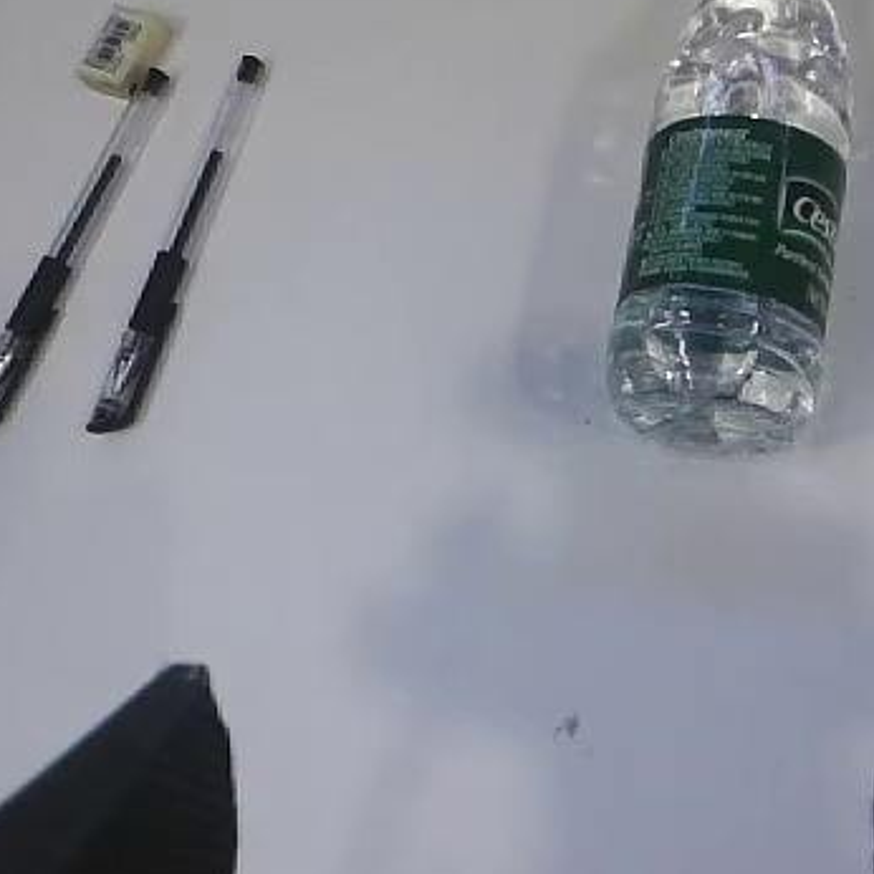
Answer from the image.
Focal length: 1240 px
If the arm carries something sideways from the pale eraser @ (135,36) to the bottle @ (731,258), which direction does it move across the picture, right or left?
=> Right
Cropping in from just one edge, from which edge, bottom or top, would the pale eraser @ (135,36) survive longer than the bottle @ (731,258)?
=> Bottom
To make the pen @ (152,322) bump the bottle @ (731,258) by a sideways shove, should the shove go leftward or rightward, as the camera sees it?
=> Rightward
